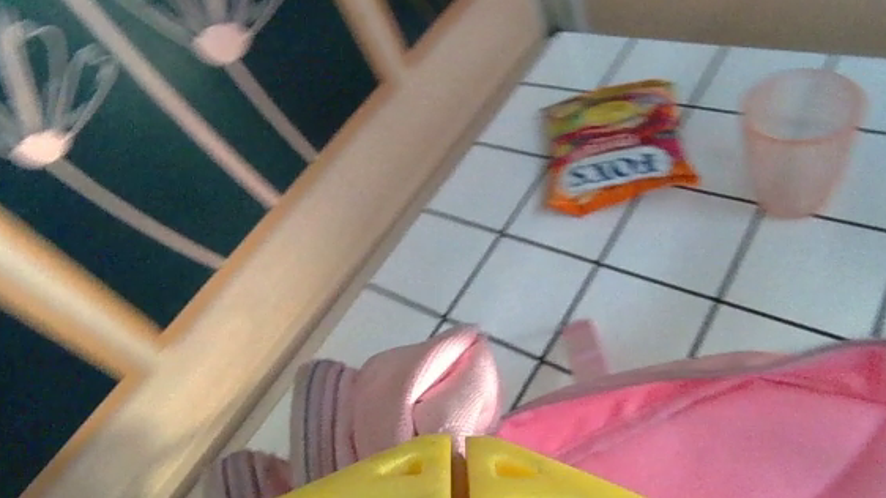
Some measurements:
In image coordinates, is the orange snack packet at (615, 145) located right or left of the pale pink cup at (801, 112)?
left

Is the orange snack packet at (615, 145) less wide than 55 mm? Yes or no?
no

